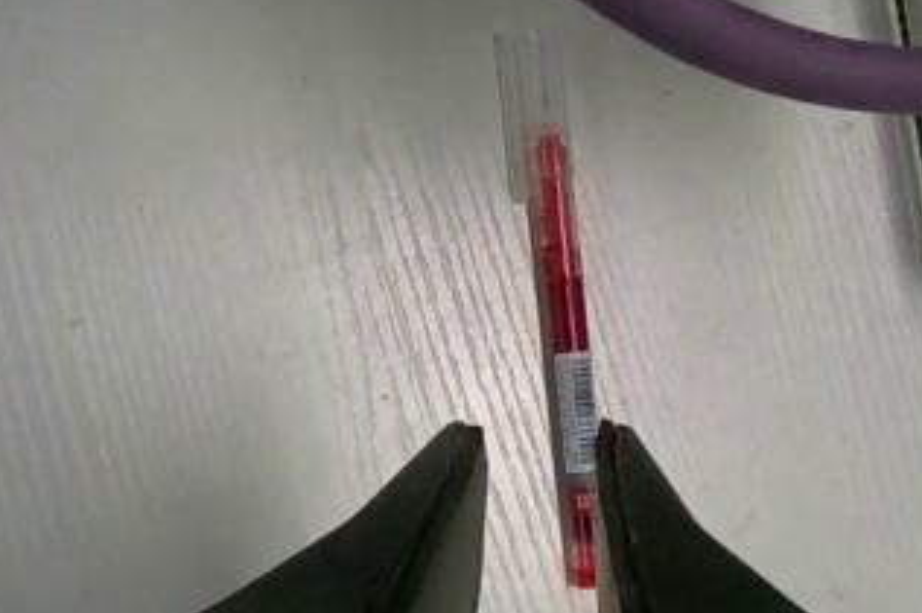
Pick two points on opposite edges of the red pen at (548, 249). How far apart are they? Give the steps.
Physical span ≈ 14.1 cm
Opposite edges: (526, 35), (583, 587)
Span in pixels = √((583 − 526)² + (587 − 35)²) = 555 px
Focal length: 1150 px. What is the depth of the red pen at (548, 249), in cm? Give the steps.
Depth = focal length × physical span ÷ span in pixels = 1150 × 14.1 ÷ 555 = 29.2 cm
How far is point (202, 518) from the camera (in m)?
0.26
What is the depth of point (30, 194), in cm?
25.9
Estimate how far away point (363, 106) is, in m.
0.28
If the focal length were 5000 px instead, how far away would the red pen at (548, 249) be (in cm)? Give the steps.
Depth = focal length × physical span ÷ span in pixels = 5000 × 14.1 ÷ 555 = 127.0 cm
